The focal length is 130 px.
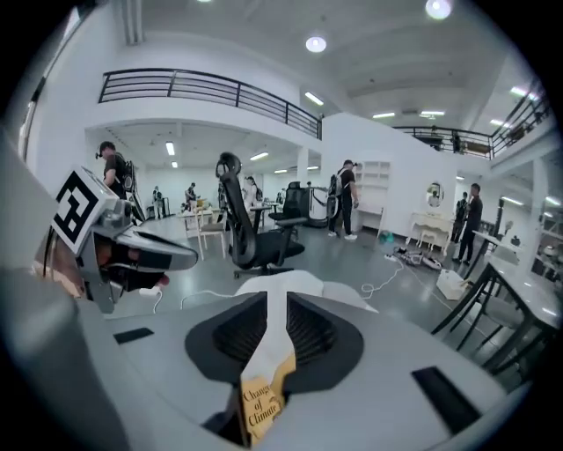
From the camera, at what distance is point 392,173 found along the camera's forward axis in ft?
8.437

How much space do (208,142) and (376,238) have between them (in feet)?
17.721

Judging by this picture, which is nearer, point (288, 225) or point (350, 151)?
point (288, 225)

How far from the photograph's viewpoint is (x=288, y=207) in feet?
7.806

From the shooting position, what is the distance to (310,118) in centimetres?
381.1

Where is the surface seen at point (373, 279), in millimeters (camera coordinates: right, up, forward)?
(1133, -620, 1326)

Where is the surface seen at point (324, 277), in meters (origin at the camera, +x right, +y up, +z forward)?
(0.523, -0.573, 1.415)

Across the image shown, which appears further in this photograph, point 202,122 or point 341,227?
point 341,227

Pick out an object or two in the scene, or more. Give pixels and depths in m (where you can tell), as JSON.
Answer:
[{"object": "white seat", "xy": [295, 284], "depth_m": 0.607}, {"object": "book", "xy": [264, 401]}]

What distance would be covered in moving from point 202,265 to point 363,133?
15.688 ft

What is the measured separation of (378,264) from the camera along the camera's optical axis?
1.639 meters

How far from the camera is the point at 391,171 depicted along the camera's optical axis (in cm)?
257.5

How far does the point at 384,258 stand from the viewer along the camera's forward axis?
1799 mm

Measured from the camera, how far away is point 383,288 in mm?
1154

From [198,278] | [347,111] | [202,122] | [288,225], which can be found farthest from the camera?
[347,111]

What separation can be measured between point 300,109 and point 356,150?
2.108 meters

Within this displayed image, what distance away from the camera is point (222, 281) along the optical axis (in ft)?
4.268

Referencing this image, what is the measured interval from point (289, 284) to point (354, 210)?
3.347 m
